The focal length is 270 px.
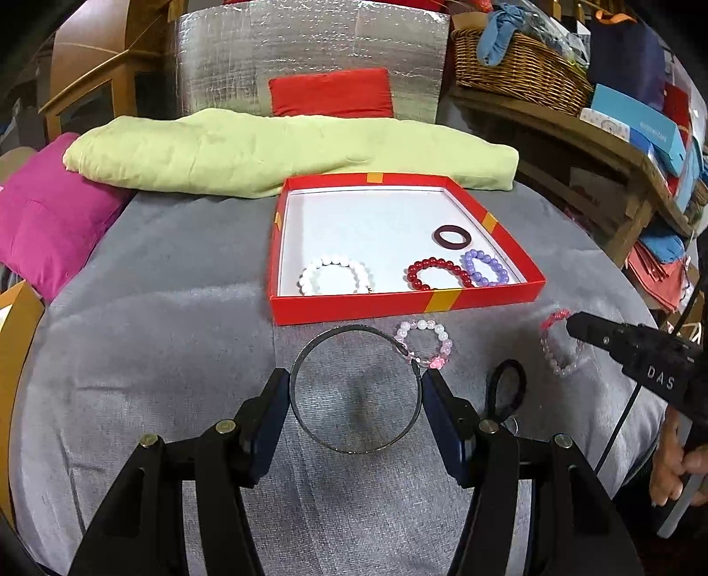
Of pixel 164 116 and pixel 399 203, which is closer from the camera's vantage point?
pixel 399 203

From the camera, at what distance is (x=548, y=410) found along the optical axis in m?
0.160

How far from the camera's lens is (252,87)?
0.661 m

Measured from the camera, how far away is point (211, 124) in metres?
0.426

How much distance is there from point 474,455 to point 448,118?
3.927 ft

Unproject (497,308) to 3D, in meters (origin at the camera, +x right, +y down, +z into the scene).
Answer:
(0.137, 0.004, 0.233)

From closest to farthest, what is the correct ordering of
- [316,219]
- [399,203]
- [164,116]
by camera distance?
[316,219] < [399,203] < [164,116]

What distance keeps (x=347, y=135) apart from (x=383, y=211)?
18.4 centimetres

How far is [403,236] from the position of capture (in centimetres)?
30.2

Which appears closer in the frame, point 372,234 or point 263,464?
point 263,464

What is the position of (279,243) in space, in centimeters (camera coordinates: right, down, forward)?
(-7.6, -6.3, 26.9)

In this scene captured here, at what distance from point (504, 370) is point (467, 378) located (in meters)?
0.035

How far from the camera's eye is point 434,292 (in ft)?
0.668

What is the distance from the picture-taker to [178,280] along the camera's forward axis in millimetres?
240

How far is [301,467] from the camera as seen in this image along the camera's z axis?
0.137 metres

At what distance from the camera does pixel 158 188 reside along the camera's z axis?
31.6cm

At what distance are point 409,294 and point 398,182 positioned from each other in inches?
10.62
